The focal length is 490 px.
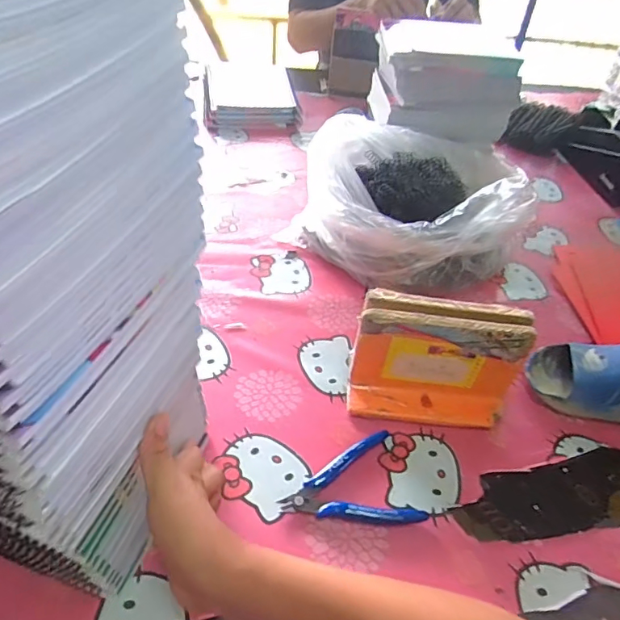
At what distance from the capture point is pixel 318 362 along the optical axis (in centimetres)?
53.7

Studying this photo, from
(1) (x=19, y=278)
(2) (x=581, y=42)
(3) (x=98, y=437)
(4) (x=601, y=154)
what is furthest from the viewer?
(2) (x=581, y=42)

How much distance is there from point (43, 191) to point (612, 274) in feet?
2.82

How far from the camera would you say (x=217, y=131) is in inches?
35.46

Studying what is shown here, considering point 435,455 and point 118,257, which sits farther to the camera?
point 435,455

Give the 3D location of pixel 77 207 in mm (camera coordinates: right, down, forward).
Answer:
(-86, -38, 180)

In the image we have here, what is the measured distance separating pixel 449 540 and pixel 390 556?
0.173ft

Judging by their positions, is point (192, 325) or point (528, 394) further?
point (528, 394)

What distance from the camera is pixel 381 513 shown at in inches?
16.16

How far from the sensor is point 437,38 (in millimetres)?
1667

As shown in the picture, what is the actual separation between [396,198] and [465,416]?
0.27 metres

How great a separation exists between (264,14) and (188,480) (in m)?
1.66

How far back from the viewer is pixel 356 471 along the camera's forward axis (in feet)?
1.47

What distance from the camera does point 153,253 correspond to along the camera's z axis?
0.24 meters

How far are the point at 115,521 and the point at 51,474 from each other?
120 mm

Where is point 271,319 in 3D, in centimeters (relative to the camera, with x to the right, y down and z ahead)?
(-4.5, 1.1, 57.7)

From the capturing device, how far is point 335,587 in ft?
0.98

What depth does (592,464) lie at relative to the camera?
468 millimetres

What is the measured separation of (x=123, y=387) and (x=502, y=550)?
0.34m

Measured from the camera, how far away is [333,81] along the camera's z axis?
1085 millimetres

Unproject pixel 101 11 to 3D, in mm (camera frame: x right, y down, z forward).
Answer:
(-70, -101, 165)

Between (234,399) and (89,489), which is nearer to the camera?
(89,489)

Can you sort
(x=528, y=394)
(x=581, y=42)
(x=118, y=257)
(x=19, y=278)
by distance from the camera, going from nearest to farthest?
(x=19, y=278), (x=118, y=257), (x=528, y=394), (x=581, y=42)
